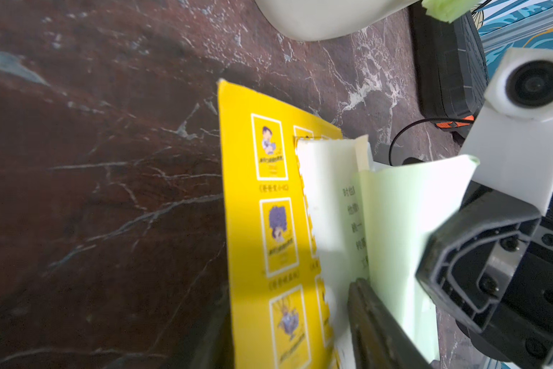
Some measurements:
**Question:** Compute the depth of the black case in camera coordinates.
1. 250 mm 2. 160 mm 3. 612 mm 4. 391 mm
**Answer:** 4

